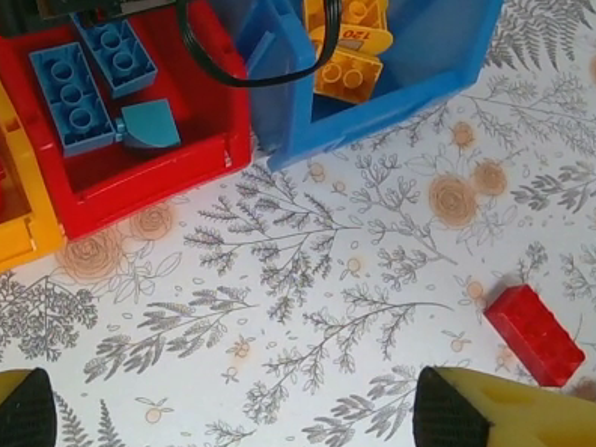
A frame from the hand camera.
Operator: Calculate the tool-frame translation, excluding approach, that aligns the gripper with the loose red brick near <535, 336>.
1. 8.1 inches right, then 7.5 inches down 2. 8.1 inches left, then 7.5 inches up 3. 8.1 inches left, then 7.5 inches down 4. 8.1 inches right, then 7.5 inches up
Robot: 1
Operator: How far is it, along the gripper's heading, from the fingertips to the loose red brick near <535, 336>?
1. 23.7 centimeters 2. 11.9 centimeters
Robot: 1
